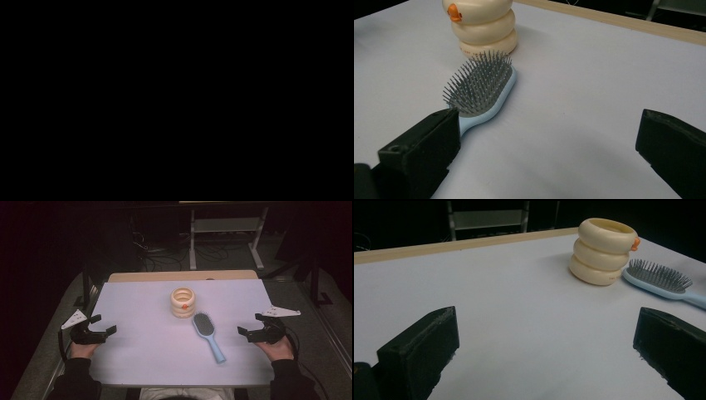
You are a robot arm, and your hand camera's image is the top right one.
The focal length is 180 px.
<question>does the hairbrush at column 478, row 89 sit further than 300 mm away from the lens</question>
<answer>No</answer>
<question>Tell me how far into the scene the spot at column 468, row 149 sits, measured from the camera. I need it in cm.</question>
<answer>20.1 cm</answer>
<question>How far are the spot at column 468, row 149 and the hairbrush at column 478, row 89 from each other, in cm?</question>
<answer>7.2 cm</answer>
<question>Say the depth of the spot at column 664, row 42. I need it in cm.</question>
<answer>30.2 cm</answer>
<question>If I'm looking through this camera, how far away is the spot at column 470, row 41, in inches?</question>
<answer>10.7 in</answer>
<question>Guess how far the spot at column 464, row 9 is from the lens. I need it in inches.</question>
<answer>9.3 in</answer>
